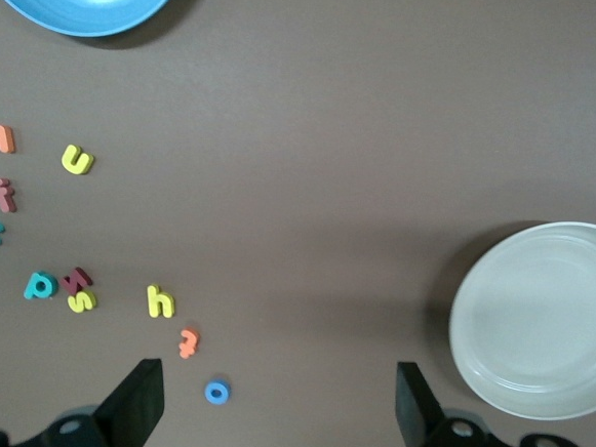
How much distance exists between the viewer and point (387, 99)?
1.186 ft

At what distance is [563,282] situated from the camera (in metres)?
0.372

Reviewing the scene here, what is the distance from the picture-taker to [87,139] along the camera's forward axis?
390 mm

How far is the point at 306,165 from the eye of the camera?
0.378 metres

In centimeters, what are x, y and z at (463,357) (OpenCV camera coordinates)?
(16.2, 13.1, 38.2)

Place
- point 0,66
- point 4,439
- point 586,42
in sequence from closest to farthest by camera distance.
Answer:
point 4,439 → point 586,42 → point 0,66

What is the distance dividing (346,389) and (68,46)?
435 millimetres

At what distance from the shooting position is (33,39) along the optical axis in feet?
1.239

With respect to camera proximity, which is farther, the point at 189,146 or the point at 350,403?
the point at 350,403

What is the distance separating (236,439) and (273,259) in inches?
8.32

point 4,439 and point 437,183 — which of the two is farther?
point 437,183

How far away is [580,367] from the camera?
1.267 feet

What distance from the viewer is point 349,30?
0.354m

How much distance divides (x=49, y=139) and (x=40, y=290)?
0.156 metres

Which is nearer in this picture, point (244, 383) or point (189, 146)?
point (189, 146)

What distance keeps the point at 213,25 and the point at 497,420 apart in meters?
0.486

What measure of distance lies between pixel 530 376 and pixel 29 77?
57.5 cm

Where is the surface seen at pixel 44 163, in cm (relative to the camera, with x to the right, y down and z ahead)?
(-25.1, -5.9, 39.7)

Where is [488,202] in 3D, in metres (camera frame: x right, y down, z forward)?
(0.181, -0.020, 0.370)

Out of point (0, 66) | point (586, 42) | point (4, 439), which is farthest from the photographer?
point (0, 66)

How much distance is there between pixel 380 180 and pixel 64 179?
311 mm

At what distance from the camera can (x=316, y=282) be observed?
1.305 feet

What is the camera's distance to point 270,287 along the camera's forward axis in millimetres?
402
